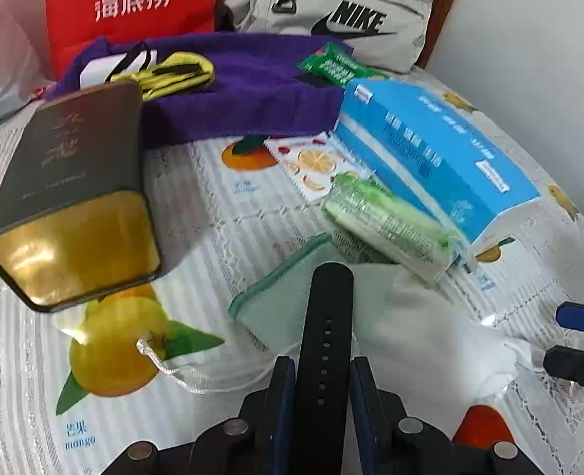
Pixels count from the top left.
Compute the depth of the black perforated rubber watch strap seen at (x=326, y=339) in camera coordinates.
124 mm.
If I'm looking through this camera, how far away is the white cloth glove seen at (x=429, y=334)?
It's about 129 mm away.
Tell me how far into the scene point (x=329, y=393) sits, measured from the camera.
Depth: 108 mm.
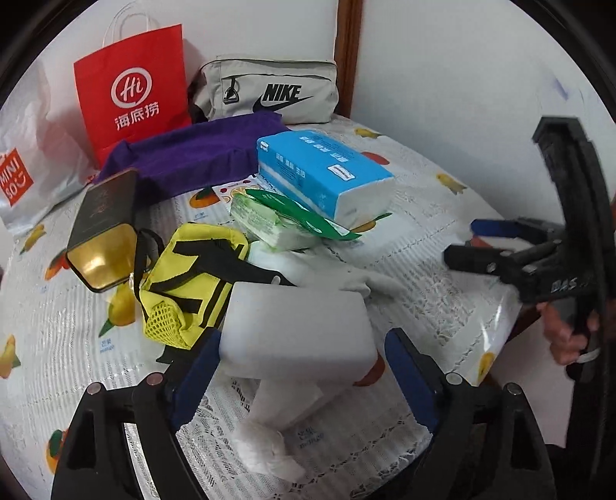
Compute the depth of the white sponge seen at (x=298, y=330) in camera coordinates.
111 mm.
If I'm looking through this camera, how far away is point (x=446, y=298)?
It's about 194 mm away.
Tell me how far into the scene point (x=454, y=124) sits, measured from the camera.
Depth: 420 mm.
